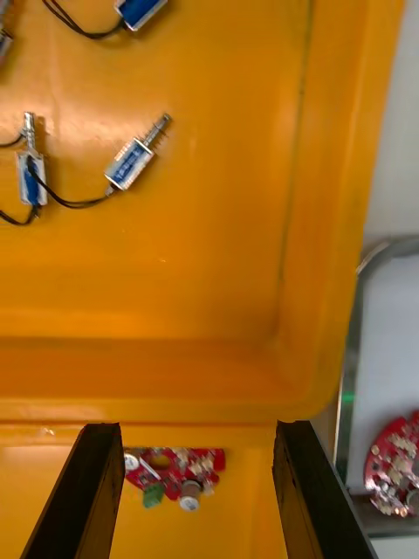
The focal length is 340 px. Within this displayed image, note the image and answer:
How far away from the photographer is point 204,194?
229 mm

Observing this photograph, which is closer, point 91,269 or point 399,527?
point 91,269

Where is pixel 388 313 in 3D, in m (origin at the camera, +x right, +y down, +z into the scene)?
(0.141, 0.032, 0.257)

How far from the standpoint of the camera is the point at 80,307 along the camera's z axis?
0.246 metres

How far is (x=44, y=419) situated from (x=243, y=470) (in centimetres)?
18.0

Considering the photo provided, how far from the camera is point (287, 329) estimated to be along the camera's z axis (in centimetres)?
23.4

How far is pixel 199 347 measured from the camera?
0.253 m

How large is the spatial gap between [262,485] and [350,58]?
31.6 cm

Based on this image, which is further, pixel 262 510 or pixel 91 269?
pixel 262 510

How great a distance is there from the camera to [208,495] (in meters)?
0.298

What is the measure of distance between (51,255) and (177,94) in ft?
0.440

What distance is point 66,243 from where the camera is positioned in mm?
233

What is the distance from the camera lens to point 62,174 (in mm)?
221

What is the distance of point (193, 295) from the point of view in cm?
24.8

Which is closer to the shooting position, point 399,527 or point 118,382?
point 118,382

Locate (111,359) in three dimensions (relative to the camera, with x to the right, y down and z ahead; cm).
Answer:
(-6.2, 6.1, 23.5)

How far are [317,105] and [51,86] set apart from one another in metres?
0.159

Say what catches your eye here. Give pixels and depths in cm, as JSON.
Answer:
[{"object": "yellow bin", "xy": [296, 262], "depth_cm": 22.3}]
